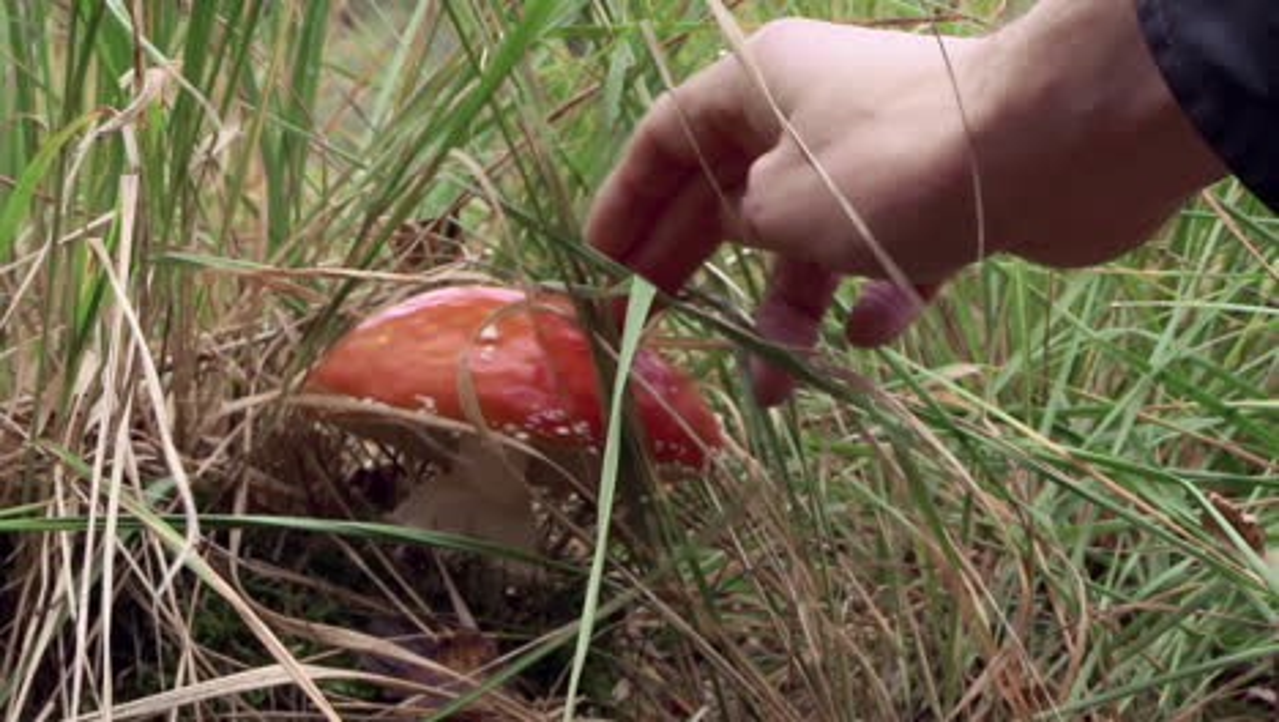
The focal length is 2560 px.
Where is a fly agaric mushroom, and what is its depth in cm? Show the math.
Pixel: (501, 395)
Opposite edges: (315, 367), (714, 438)
Apparent size = sqrt((714 - 315)^2 + (438 - 367)^2) = 405 px
Actual size: about 12.0 cm
Distance from the camera = focal length * actual size / apparent size = 2560 * 12.0 / 405 = 75.9 cm
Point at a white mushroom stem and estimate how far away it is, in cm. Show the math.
Pixel: (476, 496)
Opposite edges: (392, 512), (531, 496)
Apparent size = sqrt((531 - 392)^2 + (512 - 496)^2) = 140 px
Actual size: about 4.4 cm
Distance from the camera = focal length * actual size / apparent size = 2560 * 4.4 / 140 = 80.5 cm
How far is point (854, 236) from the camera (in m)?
0.64
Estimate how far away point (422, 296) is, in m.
0.78
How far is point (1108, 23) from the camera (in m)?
0.60
